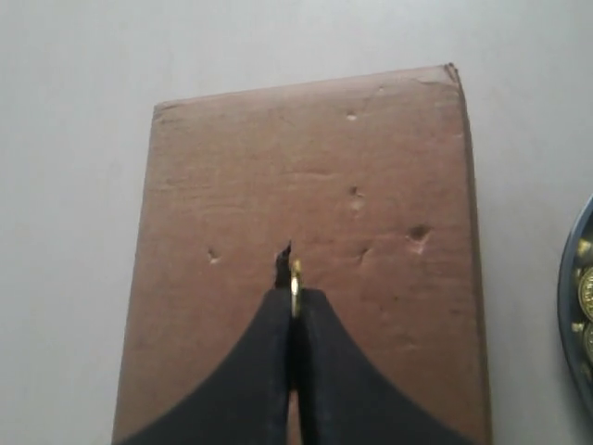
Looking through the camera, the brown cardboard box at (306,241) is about 16.9 cm away.
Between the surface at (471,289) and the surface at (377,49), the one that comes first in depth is the surface at (471,289).
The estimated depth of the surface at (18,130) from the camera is 38.9 cm.
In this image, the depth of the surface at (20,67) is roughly 40.8 cm.
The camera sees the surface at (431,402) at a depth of 14.3 cm.
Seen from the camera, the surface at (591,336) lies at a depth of 21.2 cm.
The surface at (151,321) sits 18.3 cm from the camera.
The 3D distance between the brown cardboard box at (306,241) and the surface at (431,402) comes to 6.6 cm.
